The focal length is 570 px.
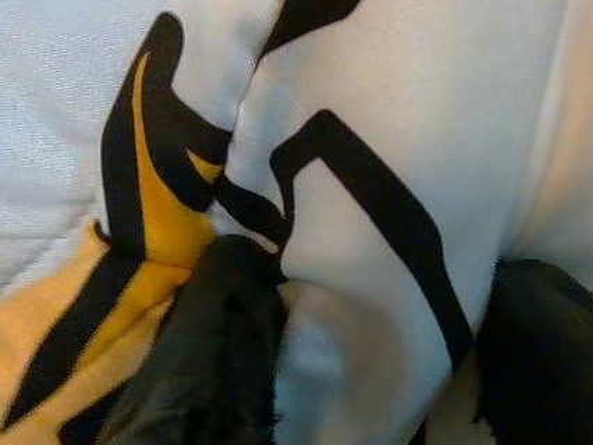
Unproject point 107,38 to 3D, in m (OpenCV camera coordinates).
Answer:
(-0.032, -0.032, 0.099)

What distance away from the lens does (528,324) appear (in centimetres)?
7.1

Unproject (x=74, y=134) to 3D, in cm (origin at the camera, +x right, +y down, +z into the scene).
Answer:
(-4.0, -1.6, 10.6)

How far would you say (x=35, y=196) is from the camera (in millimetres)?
107

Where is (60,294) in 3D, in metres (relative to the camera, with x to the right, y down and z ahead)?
(-0.036, 0.011, 0.090)

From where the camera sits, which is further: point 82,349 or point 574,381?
point 82,349

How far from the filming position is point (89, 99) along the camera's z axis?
0.104 m

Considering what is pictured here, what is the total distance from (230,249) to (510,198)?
1.71 inches

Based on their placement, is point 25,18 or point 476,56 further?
point 25,18

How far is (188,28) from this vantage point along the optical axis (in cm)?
8.2

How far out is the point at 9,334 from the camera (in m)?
0.090

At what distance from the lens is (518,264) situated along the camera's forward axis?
80mm

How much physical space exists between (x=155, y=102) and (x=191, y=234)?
0.072 feet

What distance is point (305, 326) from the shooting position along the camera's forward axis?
0.263ft

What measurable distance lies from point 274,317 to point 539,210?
40 mm

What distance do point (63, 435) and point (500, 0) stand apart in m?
0.086

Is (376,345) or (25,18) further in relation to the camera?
(25,18)

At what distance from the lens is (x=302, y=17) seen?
7.6 centimetres

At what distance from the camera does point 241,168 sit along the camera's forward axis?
3.44 inches

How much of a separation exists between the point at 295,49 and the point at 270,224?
0.088ft
